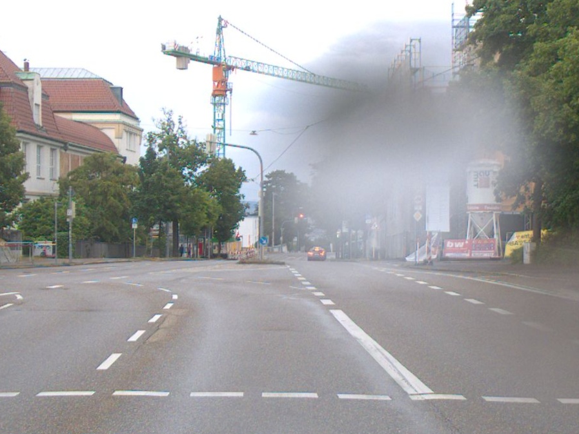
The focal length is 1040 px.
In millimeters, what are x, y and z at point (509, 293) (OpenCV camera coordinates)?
(5609, 1865, 26554)

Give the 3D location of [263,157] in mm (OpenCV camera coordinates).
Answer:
(-1400, -2957, 54498)

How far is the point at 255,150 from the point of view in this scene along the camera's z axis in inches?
2132

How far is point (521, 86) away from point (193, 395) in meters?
32.9

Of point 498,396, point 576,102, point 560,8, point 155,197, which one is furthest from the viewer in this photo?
point 155,197

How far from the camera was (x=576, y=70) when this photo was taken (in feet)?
123

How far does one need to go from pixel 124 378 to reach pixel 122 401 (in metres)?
1.36

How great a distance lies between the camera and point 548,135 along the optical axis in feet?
126

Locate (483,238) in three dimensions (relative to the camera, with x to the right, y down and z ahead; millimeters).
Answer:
(13113, 1413, 70726)

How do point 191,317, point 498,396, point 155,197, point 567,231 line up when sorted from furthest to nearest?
point 155,197 → point 567,231 → point 191,317 → point 498,396

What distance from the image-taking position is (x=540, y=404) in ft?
31.1

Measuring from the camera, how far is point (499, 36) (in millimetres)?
45315

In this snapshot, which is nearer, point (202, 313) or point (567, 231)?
point (202, 313)

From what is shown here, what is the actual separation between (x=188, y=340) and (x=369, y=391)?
4.97m

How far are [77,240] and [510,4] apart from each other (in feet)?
105

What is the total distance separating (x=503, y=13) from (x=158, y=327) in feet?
104

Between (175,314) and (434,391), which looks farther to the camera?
(175,314)

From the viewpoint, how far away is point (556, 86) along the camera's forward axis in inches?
1562

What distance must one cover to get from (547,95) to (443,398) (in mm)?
30462

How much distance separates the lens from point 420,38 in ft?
248

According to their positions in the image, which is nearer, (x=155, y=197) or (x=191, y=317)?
(x=191, y=317)

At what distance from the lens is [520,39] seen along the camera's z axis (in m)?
47.3

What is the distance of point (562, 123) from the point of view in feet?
126
